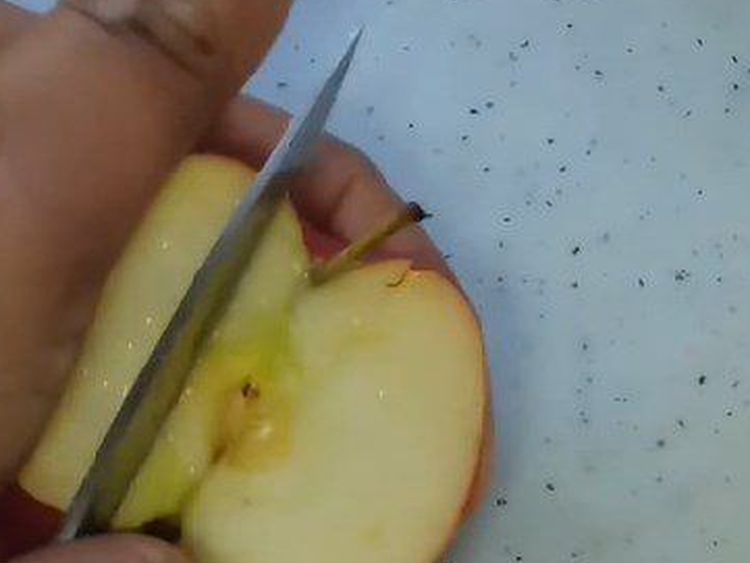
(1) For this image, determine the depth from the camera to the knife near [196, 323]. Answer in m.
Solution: The camera is 0.399 m from the knife near [196, 323].
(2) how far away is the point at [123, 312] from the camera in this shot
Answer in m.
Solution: Estimated at 0.416 m.
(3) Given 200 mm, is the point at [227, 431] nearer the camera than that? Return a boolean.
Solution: False
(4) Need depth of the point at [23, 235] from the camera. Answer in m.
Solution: Depth: 0.400 m.
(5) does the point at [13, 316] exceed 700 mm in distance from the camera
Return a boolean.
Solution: False
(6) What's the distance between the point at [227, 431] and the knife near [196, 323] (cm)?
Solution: My estimate is 2.4 cm.
